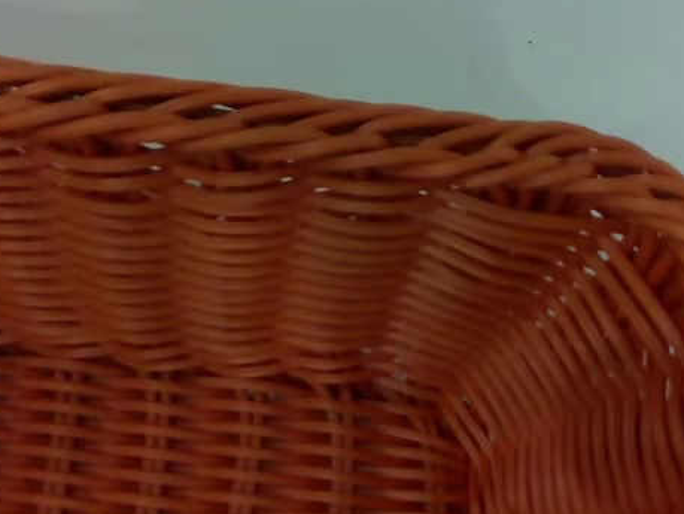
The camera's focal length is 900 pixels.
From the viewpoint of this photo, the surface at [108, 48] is 25.0 centimetres away.
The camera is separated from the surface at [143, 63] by 24.9 centimetres.
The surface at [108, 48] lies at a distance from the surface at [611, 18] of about 14.5 centimetres.
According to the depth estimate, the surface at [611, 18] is 26.5 centimetres from the camera.
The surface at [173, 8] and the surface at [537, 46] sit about 10.4 centimetres from each other.
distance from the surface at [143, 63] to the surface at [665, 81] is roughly 14.9 centimetres
